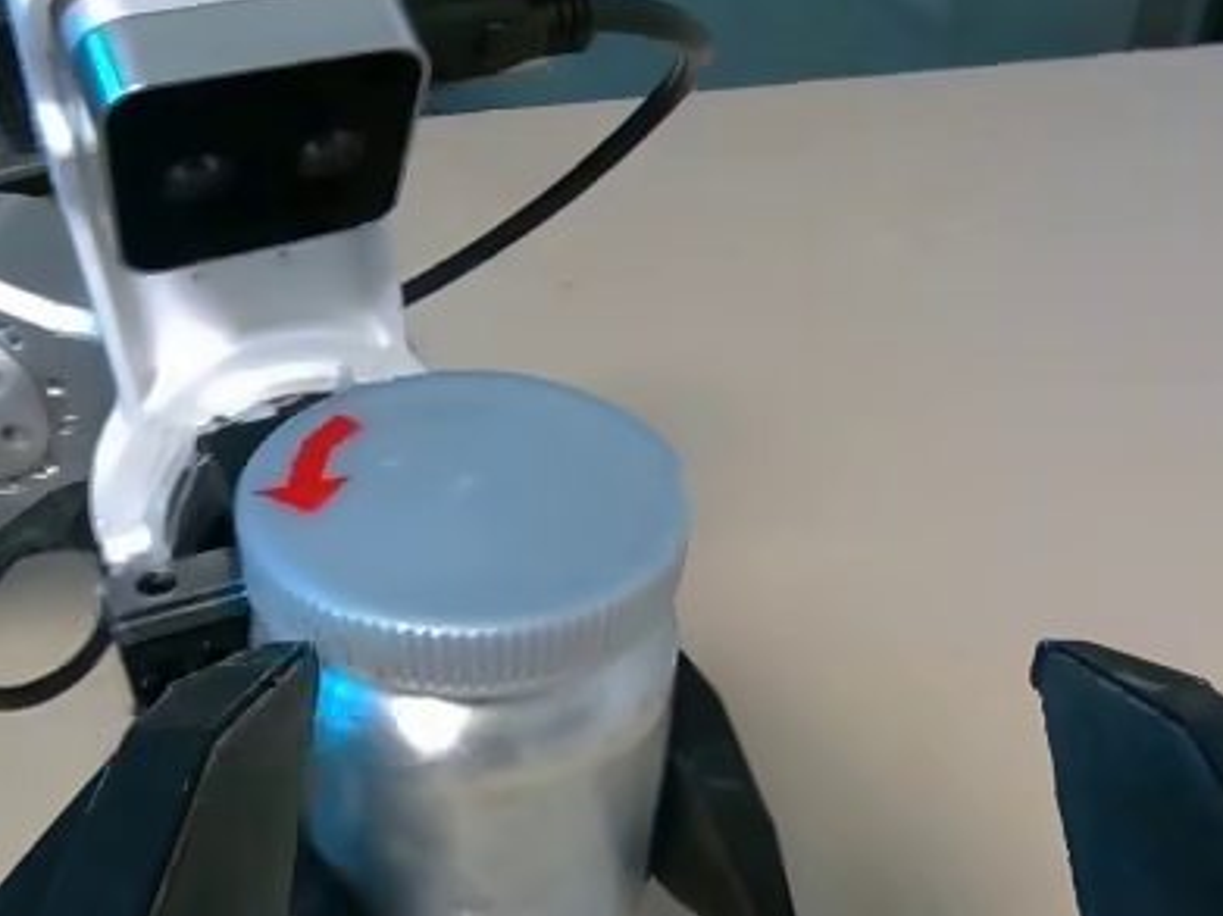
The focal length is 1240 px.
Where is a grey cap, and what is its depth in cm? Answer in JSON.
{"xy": [467, 536], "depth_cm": 14.3}
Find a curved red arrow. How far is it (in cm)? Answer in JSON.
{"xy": [308, 489], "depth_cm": 15.0}
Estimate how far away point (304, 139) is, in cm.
18.1
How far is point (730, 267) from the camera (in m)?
0.554
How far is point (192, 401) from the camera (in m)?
0.214
